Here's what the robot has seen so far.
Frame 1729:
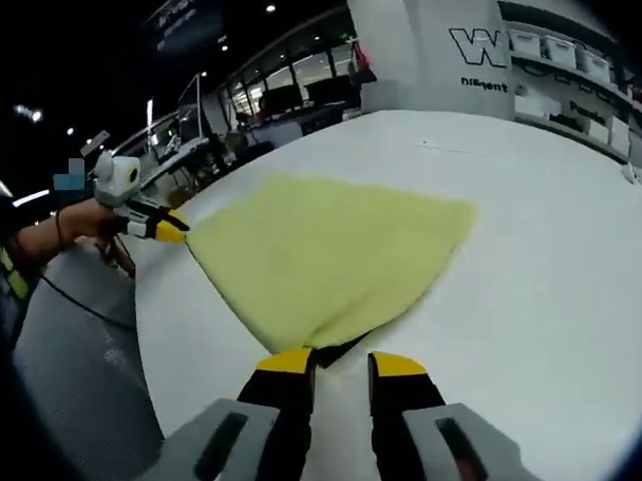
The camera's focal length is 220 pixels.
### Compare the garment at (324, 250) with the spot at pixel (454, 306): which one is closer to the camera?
The spot at pixel (454, 306).

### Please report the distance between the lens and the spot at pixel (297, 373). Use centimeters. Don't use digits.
Eight centimetres.

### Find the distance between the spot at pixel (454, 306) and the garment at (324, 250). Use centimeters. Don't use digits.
Twelve centimetres.

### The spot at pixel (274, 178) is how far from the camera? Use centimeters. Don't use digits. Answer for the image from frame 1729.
Forty-two centimetres.

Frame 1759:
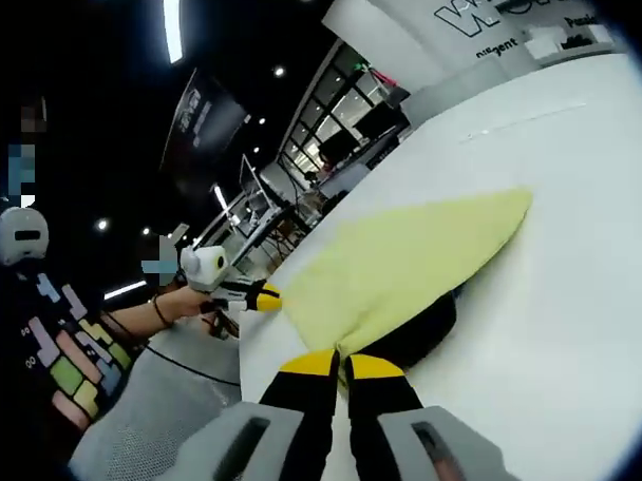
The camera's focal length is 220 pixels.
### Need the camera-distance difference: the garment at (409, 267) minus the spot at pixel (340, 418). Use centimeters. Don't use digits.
Eight centimetres.

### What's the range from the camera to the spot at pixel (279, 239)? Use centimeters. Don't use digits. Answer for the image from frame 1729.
Twenty-four centimetres.

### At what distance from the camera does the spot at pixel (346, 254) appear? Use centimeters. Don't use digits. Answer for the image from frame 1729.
Nineteen centimetres.

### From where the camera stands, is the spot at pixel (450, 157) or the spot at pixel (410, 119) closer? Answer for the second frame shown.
The spot at pixel (450, 157).

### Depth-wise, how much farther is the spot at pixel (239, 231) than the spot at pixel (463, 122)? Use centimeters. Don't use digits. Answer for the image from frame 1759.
Five hundred forty-six centimetres.

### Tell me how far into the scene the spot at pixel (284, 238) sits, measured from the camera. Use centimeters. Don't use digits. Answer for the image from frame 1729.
Twenty-four centimetres.

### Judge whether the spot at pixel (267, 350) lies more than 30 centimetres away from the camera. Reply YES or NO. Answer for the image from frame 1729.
NO.

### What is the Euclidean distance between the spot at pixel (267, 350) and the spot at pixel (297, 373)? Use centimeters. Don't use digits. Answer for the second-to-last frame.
Seven centimetres.

